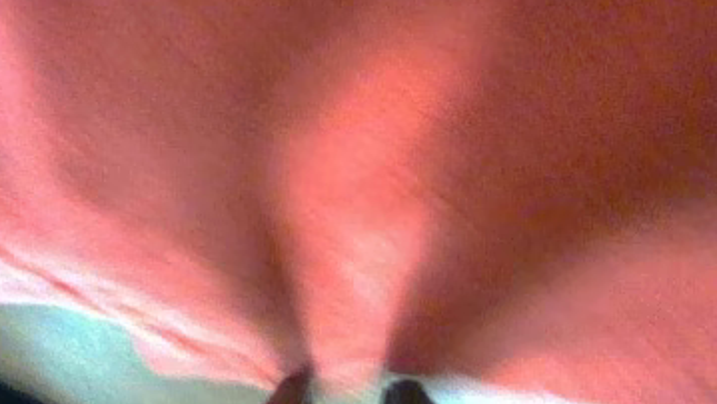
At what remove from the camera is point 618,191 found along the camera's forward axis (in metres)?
0.078

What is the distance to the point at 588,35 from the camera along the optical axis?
0.067m

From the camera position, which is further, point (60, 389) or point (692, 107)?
point (60, 389)

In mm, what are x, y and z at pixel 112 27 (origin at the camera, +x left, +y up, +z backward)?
(35, 25, -92)

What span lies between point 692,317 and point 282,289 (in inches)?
2.54

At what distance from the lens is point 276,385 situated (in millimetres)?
132

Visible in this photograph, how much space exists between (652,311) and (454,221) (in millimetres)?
28

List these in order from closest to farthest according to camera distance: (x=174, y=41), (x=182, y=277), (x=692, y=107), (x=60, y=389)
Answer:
(x=692, y=107)
(x=174, y=41)
(x=182, y=277)
(x=60, y=389)

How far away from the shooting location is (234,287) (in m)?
0.120

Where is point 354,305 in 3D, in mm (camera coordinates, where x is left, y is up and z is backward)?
(1, -17, -110)

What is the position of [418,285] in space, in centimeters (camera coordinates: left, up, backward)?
(-0.9, -1.3, -10.1)

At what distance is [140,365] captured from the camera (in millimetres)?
167

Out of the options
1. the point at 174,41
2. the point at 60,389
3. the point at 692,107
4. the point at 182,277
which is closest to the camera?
the point at 692,107

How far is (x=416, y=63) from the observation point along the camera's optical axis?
78mm

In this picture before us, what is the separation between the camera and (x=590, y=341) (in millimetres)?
94

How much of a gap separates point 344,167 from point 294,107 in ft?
0.037

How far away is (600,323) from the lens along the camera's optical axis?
0.092 meters

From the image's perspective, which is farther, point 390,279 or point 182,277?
point 182,277

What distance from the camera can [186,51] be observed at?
0.090m

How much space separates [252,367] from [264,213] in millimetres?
43

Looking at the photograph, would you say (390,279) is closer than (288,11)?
No

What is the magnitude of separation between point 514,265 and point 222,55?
50mm
